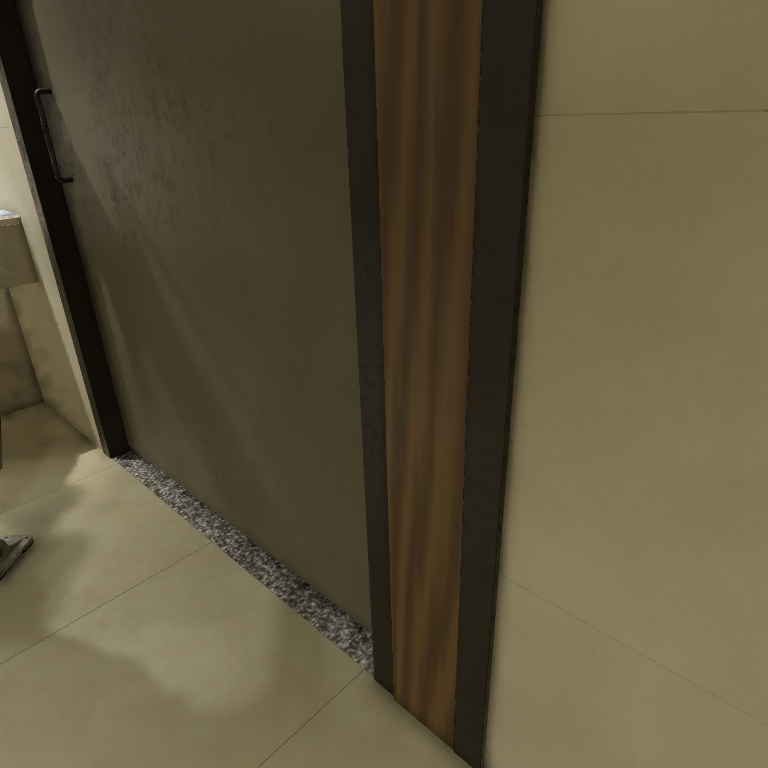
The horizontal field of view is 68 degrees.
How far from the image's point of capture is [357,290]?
2.706 feet

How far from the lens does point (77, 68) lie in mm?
1357

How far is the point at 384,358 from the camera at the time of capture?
82.4 centimetres

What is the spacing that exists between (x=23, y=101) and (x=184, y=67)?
2.537 feet

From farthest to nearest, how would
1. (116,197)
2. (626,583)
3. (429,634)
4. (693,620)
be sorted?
(116,197), (429,634), (626,583), (693,620)

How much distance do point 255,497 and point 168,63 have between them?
981mm

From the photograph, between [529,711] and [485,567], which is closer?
[485,567]

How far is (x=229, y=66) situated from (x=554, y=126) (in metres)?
0.663

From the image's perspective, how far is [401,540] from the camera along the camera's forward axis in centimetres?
94.4

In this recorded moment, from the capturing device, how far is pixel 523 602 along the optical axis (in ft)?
2.657

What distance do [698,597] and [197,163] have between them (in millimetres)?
1109

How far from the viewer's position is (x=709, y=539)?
58.9 cm

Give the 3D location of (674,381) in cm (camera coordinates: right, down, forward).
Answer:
(28.5, -0.2, 56.0)

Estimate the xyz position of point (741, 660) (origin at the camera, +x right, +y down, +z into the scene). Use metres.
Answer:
(0.382, 0.295, 0.609)

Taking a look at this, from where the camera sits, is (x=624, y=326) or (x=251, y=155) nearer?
(x=624, y=326)

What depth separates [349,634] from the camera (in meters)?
1.290

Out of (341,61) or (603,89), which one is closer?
(603,89)

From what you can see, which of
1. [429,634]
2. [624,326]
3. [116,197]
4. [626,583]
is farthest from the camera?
[116,197]

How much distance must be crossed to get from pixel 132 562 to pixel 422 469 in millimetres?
1050

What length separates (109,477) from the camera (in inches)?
74.27

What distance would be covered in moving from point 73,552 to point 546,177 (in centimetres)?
156.3

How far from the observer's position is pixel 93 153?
4.757ft

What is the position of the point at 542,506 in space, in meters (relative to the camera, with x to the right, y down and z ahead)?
(0.202, 0.156, 0.728)
